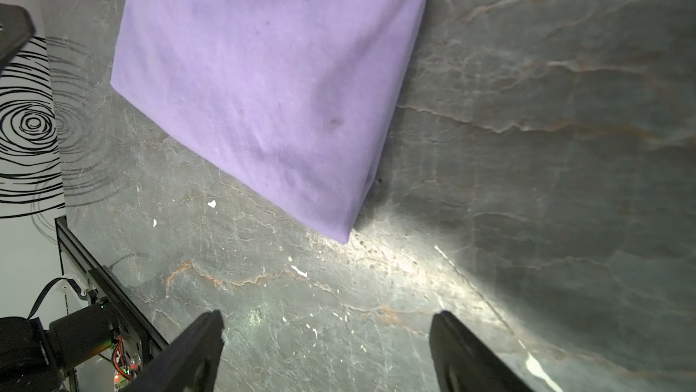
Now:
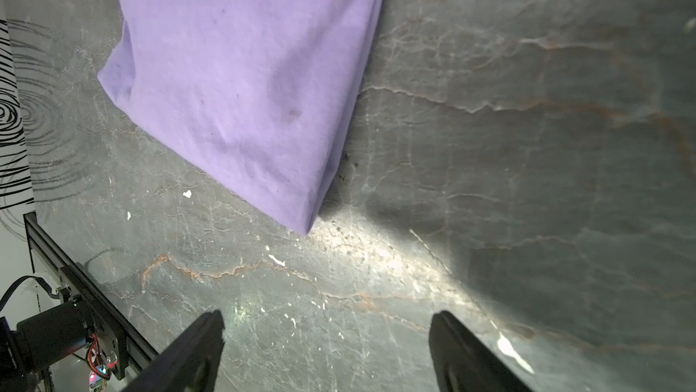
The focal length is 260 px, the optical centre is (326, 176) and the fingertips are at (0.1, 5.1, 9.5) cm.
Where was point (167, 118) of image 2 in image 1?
[201, 127]
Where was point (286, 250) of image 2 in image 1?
[308, 261]
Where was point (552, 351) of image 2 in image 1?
[585, 374]
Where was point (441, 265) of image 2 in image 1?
[467, 282]
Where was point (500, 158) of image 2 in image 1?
[528, 178]
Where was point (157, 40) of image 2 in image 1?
[190, 50]
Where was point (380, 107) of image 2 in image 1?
[404, 125]
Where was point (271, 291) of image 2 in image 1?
[293, 301]
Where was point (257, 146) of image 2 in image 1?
[296, 154]
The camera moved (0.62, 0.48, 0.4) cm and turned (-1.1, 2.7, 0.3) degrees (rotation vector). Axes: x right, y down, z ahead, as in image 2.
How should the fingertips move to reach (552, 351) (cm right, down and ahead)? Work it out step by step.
Match in image 1: (585, 374)
Lens distortion: small
Without the rotation = (585, 374) rotated by (1.1, -2.7, -0.3) degrees = (559, 357)
Parallax in x = 559 - 552 = 7 px, too small to triangulate
Depth ≈ 9.8 cm
Right of the camera ≈ 8.5 cm
Down from the camera ≈ 6.1 cm
Offset = (right, down, depth) - fingertips = (8.5, 6.1, 9.8) - (0.1, 5.1, 9.5) = (8.4, 1.0, 0.3) cm
Between the fingers? no
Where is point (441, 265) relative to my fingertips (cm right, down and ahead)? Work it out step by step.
Match in image 1: (467, 282)
Lens distortion: small
Without the rotation = (467, 282) rotated by (1.1, -2.7, -0.3) degrees = (451, 273)
Parallax in x = 451 - 441 = 10 px
Pixels from centre = 451 - 326 = 125 px
Depth = (focal length · move right - pixels from centre · move ahead) / parallax = (260 · 0.62 - 125 · 0.4) / 10 = (161.2 - 50) / 10 = 111.2 / 10 = 11.1 cm
Right of the camera ≈ 4.9 cm
Down from the camera ≈ 3.5 cm
Offset = (right, down, depth) - fingertips = (4.9, 3.5, 11.1) - (0.1, 5.1, 9.5) = (4.8, -1.6, 1.6) cm
Between the fingers? no
